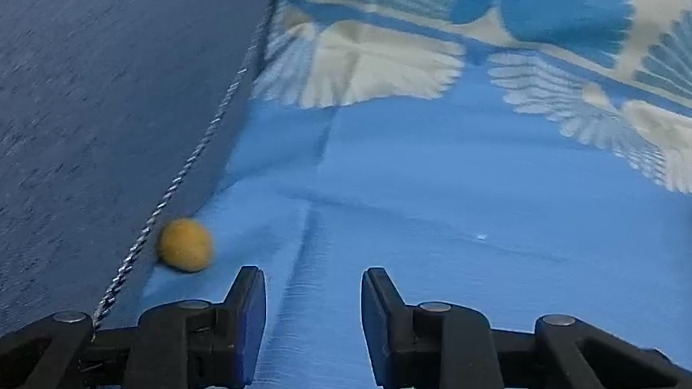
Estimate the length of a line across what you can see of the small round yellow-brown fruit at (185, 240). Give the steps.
True span: about 2.6 cm
Edges: (185, 218), (185, 271)
Span in pixels = 271 - 218 = 53 px
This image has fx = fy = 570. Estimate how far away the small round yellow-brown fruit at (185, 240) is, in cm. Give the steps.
Depth = focal length * true span / span in pixels = 570 * 2.6 / 53 = 28.0 cm
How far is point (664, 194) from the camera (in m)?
0.390
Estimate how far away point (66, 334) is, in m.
0.087
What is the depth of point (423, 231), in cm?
32.2
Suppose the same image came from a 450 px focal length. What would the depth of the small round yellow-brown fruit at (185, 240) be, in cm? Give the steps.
Depth = focal length * true span / span in pixels = 450 * 2.6 / 53 = 22.1 cm
